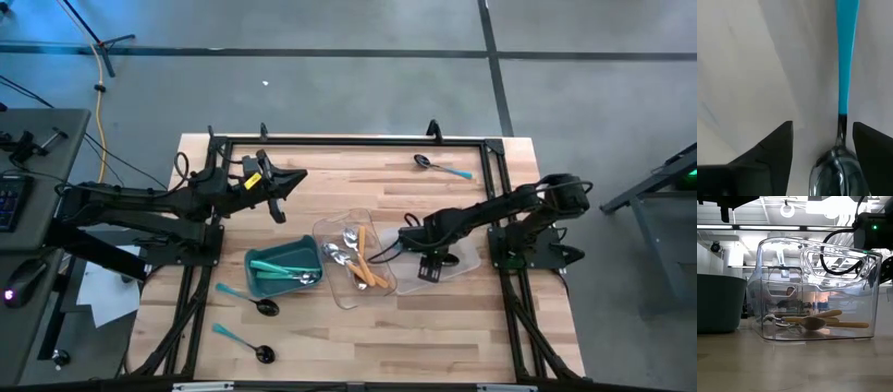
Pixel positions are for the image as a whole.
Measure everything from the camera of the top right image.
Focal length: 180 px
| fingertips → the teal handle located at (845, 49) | 48 millimeters |
